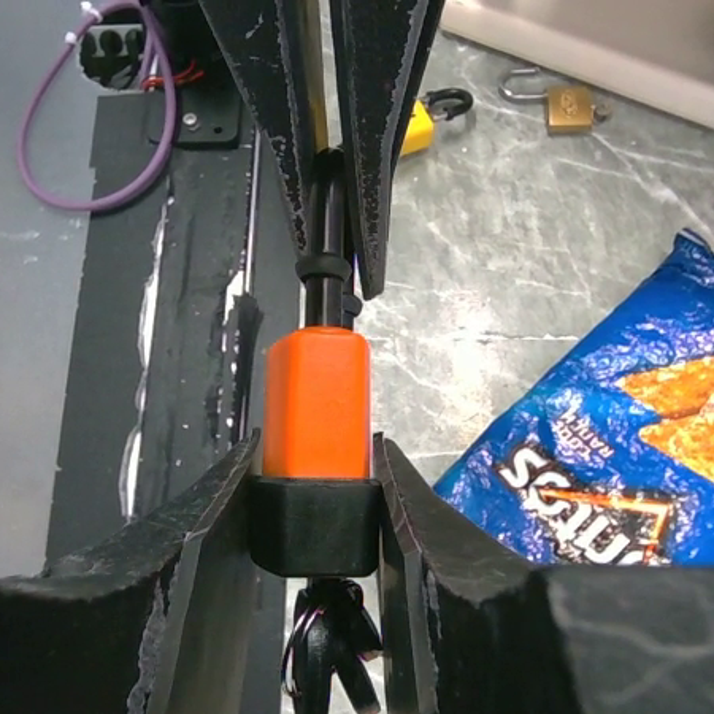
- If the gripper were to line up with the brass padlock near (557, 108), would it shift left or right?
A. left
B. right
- B
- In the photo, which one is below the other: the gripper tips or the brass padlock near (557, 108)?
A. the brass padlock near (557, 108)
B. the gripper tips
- B
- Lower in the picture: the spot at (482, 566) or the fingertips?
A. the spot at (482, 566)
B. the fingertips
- A
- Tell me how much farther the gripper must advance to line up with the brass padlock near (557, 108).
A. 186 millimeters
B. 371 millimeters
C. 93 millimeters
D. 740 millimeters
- B
